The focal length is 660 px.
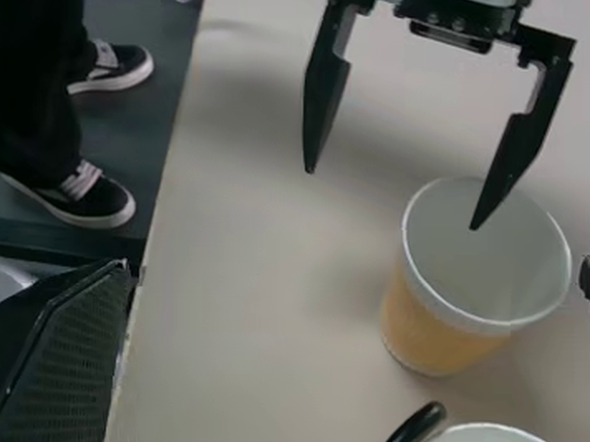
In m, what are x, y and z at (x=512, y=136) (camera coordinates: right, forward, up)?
(0.085, 0.255, 0.033)

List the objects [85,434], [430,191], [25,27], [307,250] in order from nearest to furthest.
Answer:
[85,434] → [430,191] → [307,250] → [25,27]

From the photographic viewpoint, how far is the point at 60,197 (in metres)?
1.171

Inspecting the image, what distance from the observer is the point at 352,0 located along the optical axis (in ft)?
0.828

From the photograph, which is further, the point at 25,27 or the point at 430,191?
the point at 25,27

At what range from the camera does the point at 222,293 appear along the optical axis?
0.334 m

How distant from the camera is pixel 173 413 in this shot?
0.300 m

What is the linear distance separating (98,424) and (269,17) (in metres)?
0.404

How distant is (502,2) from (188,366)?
0.693 ft

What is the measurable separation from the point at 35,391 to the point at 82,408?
1.3 centimetres

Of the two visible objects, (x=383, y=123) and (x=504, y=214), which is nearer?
(x=504, y=214)

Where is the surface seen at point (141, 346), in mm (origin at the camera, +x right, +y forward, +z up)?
(-73, 313, -60)

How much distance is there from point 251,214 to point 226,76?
105 mm

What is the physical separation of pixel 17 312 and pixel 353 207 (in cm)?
30.6

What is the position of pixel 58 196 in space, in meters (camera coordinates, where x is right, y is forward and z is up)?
(-0.424, 1.169, 0.045)

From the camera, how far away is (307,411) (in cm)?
30.9

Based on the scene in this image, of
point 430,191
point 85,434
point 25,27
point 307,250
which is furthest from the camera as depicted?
point 25,27

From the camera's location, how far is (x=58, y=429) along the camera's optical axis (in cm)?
7.3

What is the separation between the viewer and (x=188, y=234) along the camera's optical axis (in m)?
0.349

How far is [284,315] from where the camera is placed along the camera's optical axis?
333 millimetres

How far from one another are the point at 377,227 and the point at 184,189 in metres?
0.110

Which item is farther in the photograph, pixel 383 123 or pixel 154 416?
pixel 383 123

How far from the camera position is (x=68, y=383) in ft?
0.253
